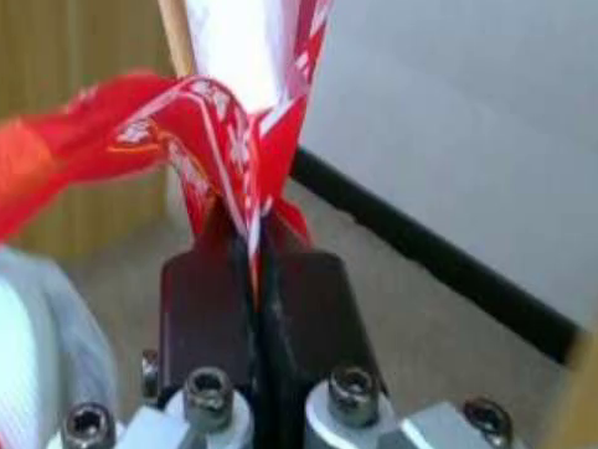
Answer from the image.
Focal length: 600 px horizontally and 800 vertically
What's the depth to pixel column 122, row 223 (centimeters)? I'd say 96.4 cm.
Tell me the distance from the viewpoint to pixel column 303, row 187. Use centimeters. Close to 116.5 cm.
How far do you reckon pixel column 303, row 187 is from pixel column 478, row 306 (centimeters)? About 34.9 cm apart.
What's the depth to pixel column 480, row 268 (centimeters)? 99.9 cm, roughly.
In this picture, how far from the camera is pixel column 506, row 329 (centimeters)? Close to 98.0 cm.
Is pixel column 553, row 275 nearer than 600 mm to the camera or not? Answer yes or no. No
